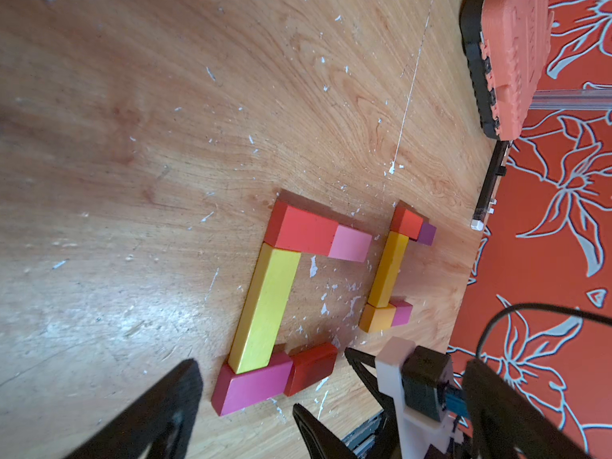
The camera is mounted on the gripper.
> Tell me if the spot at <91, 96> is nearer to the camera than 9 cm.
no
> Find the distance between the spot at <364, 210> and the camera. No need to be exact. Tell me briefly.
Looking through the camera, the spot at <364, 210> is about 28 cm away.
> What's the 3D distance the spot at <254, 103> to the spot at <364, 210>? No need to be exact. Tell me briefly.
The real-world distance between the spot at <254, 103> and the spot at <364, 210> is approximately 15 cm.
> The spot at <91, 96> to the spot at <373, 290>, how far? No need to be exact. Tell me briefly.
The spot at <91, 96> and the spot at <373, 290> sit about 30 cm from each other.
